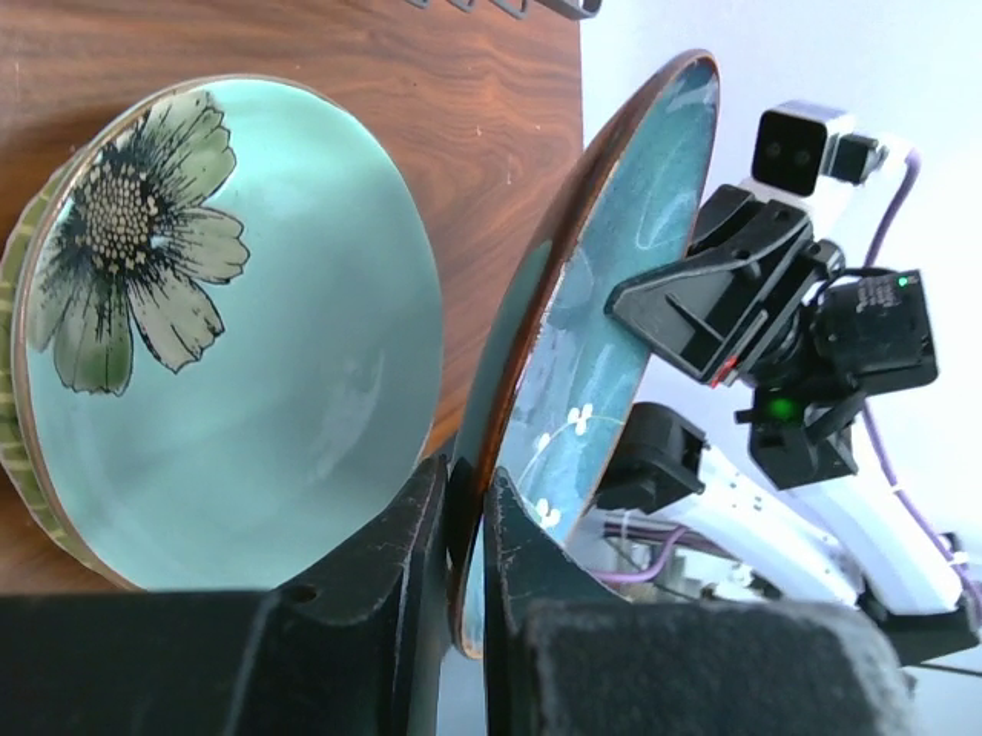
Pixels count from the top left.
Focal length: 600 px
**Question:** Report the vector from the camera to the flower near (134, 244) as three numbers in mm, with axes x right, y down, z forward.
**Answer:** (-112, -39, 181)

